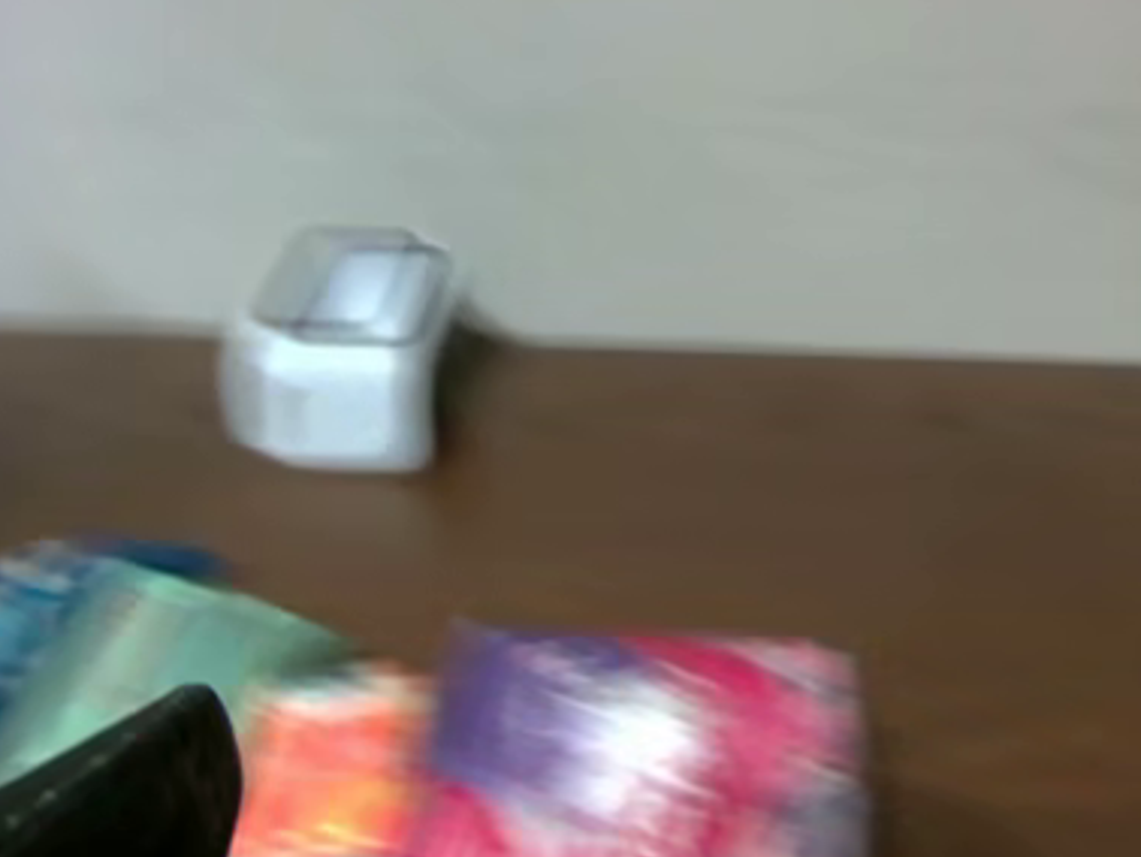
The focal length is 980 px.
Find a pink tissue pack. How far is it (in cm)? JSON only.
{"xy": [644, 825], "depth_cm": 23.6}
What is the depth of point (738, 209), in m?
0.570
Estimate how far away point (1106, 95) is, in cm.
52.6
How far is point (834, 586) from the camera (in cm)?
41.2
